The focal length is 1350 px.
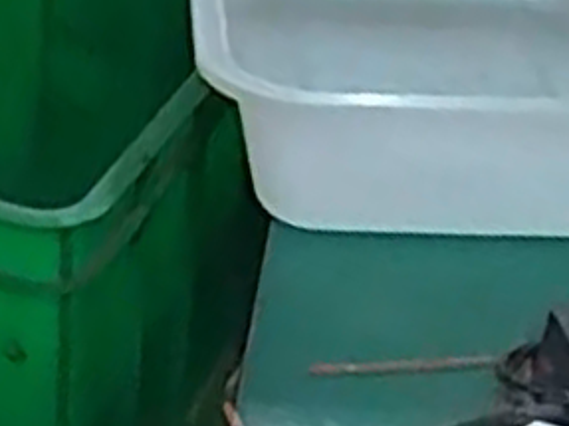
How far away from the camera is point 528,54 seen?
931 mm

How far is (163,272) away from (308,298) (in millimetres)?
372

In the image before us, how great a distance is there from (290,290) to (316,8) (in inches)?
13.71

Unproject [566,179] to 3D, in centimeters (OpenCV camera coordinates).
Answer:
(12.6, -1.5, 62.1)

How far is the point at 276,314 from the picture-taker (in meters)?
0.615

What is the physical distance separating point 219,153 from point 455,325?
35.7 cm

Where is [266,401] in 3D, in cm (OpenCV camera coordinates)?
(-0.8, 8.1, 57.7)

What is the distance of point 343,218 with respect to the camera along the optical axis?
0.690m

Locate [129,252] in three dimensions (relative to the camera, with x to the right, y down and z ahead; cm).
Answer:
(-10.0, 2.6, 87.2)

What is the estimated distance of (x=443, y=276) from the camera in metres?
0.691

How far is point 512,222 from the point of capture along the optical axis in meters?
0.673

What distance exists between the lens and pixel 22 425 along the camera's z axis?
842 mm

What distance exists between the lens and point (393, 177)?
653mm

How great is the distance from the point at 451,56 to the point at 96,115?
1.907ft

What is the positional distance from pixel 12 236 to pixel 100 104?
2.254ft

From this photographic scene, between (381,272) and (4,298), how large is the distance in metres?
0.236

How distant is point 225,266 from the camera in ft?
3.794

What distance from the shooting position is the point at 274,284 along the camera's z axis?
2.100 feet
